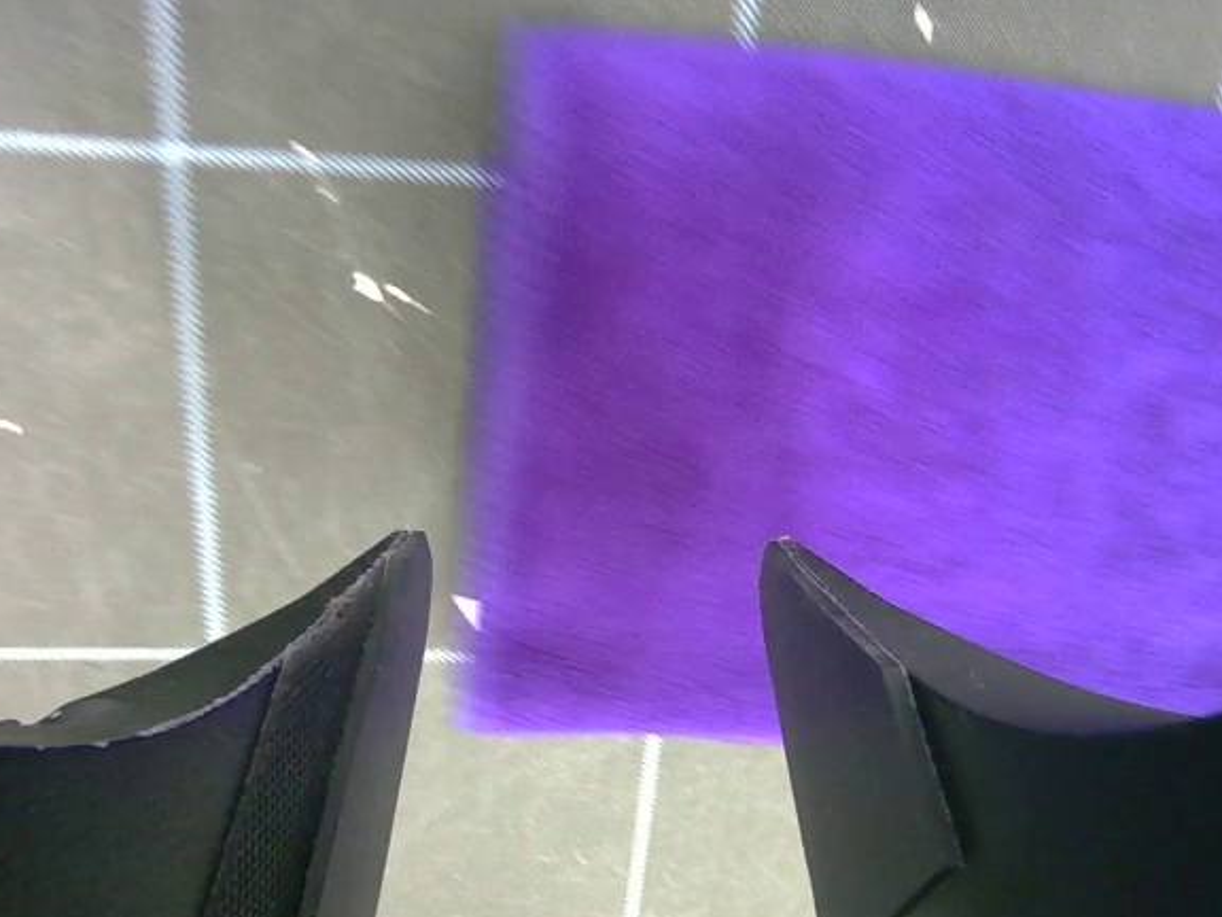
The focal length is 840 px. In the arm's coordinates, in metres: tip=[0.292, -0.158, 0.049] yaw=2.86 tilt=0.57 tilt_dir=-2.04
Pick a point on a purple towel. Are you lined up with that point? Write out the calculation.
Purple towel: pixel (943, 327)
Where the gripper would land: (575, 490)
Gap right in the image ≈ 0.080 m
Gap up in the image ≈ 0.036 m
Image right, in the arm's axes = (cos(yaw), sin(yaw)) = (cos(2.86), sin(2.86)) = (-0.961, 0.278)
Image up, in the arm's axes = (-sin(yaw), cos(yaw)) = (-0.278, -0.961)
Move = gap right × image right + gap up × image up = 0.080 × (-0.961, 0.278) + 0.036 × (-0.278, -0.961) = (-0.087, -0.012) m
Goal = tip + move = (0.292, -0.158) + (-0.087, -0.012) = (0.205, -0.170) m
Distance to move = √((-0.087)² + (-0.012)²) = 0.088 m
Lined up (within 0.02 m)? 0.088 ≥ 0.02, so no
